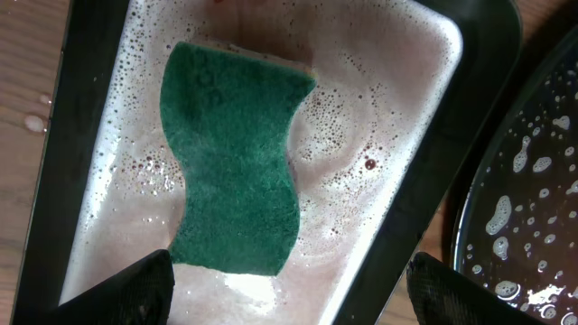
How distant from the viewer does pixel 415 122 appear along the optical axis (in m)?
0.18

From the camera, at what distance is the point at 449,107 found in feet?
0.59

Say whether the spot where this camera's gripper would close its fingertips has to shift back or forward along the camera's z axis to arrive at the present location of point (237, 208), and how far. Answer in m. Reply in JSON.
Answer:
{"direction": "forward", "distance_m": 0.061}

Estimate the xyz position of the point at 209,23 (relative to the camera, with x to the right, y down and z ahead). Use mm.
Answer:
(-42, -74, 153)

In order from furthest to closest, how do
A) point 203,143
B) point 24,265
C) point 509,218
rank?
point 509,218
point 24,265
point 203,143

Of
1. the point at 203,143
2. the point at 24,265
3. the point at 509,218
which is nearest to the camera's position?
the point at 203,143

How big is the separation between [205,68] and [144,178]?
0.08 m

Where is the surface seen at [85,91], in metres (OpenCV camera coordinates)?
(-0.109, -0.038, 0.154)

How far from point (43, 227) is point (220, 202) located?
111 millimetres

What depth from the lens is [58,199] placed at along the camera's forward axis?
168mm

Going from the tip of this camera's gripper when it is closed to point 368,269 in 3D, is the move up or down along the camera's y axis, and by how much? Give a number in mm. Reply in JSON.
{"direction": "down", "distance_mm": 42}

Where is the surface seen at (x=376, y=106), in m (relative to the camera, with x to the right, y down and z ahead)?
(0.052, -0.035, 0.178)

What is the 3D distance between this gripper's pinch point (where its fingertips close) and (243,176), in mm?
66

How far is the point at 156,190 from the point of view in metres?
0.17

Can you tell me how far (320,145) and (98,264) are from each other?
0.516ft

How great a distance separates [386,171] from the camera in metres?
0.19

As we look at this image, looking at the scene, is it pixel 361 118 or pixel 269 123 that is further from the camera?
pixel 361 118

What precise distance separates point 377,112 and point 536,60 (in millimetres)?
108

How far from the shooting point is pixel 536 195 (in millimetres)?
203

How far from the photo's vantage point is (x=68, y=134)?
159 millimetres

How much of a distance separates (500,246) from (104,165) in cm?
27.1

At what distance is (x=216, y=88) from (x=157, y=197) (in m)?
0.08

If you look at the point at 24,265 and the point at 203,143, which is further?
the point at 24,265

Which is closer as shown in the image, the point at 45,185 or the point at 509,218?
the point at 45,185

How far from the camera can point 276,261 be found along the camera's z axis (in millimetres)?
167

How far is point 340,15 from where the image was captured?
160 millimetres

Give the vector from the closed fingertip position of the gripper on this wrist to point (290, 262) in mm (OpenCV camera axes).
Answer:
(1, 34, 105)
